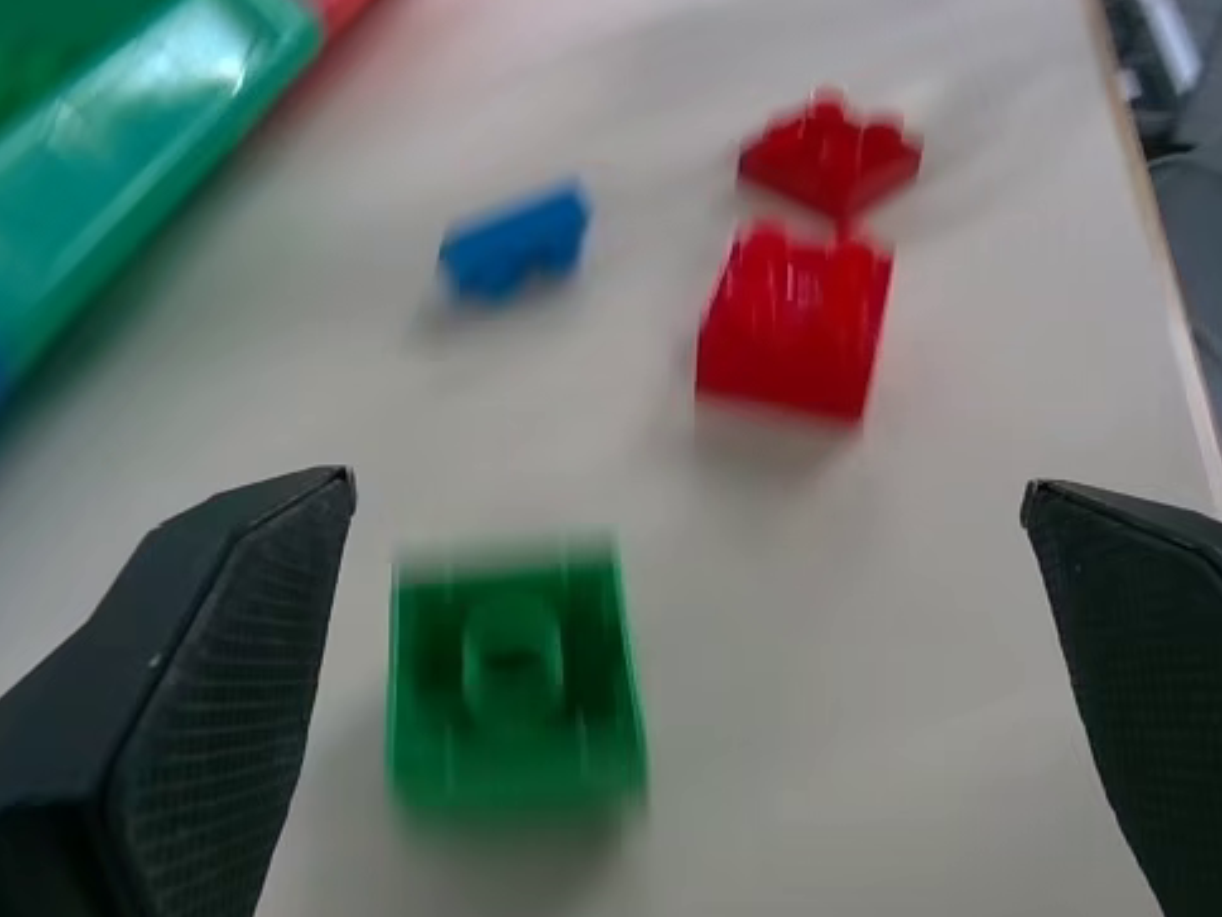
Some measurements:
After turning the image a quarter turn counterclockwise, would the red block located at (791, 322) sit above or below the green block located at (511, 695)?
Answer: above
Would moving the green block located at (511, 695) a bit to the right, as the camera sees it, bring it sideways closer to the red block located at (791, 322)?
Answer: yes
